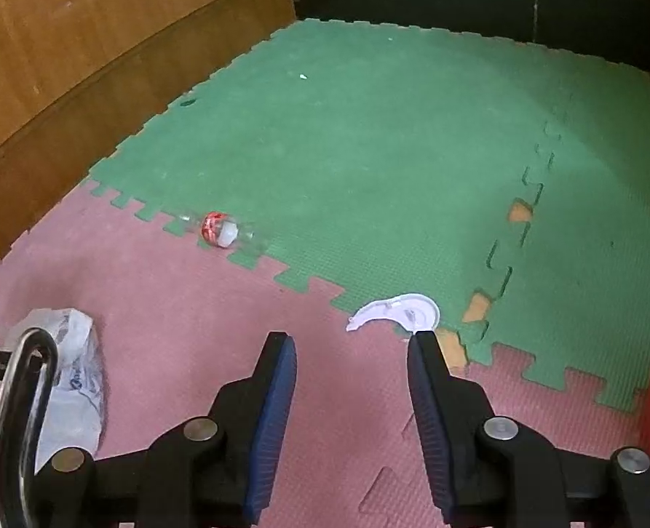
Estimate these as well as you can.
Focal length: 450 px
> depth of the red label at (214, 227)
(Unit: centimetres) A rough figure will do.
40 cm
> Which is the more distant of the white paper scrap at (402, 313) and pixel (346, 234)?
pixel (346, 234)
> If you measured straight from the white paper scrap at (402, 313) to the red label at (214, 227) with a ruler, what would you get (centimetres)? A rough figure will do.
19 cm
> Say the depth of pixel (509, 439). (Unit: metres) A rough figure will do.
0.07 m
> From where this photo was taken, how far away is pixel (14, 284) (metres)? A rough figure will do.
0.45 m
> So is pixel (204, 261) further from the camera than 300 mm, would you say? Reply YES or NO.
YES
